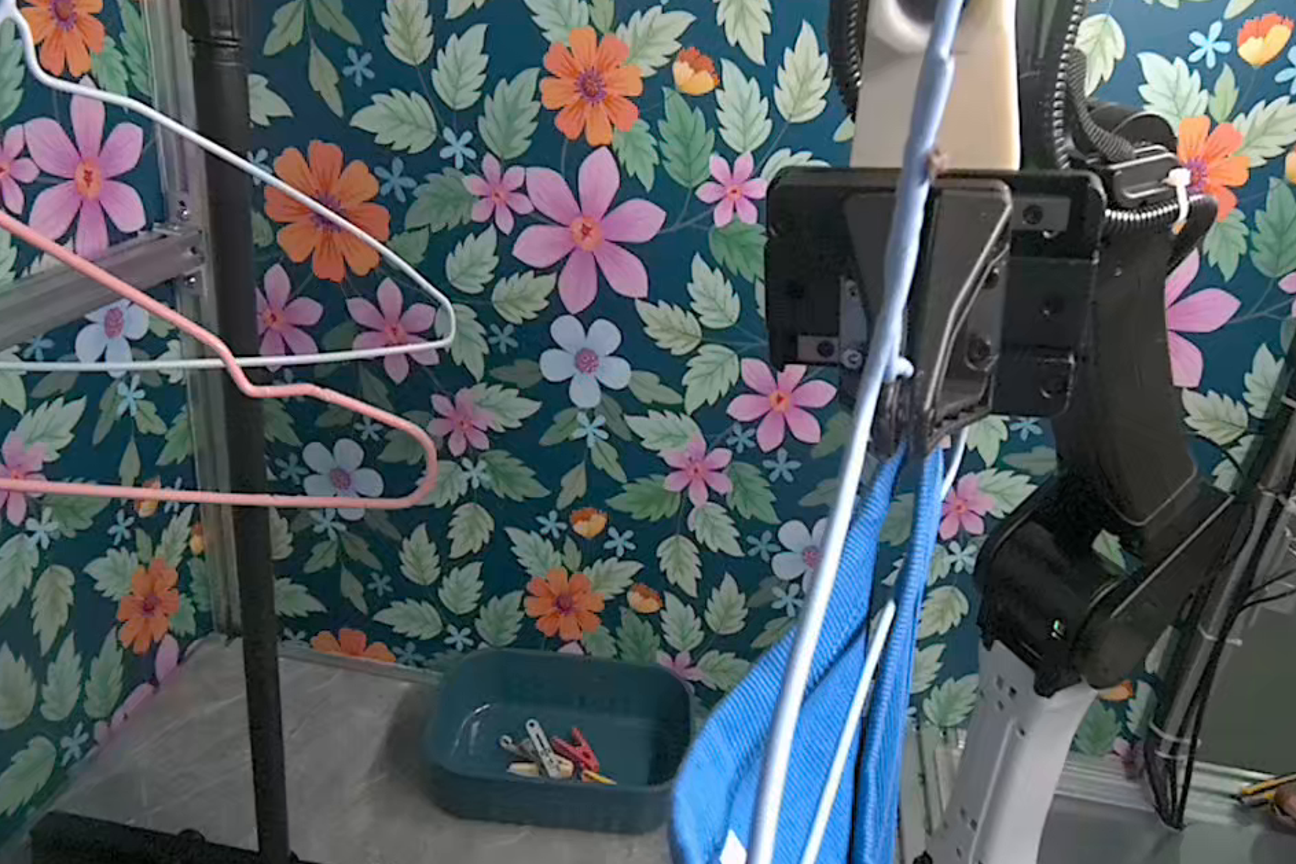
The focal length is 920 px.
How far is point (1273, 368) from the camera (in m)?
0.850
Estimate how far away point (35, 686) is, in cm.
79.2
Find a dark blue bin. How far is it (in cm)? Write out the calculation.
Position in the image: (509, 686)
Edges: (548, 825), (566, 655)
Apparent size = √((566 − 548)² + (825 − 655)²) = 171 px
Real size ≈ 17.4 cm
Distance = focal length × real size ÷ apparent size = 920 × 17.4 ÷ 171 = 93.6 cm
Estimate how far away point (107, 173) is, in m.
0.793
